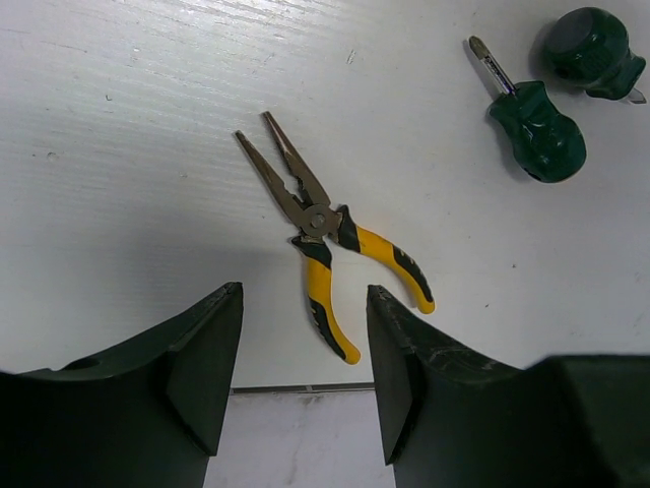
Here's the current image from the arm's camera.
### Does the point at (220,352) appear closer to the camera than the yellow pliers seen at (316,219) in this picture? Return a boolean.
True

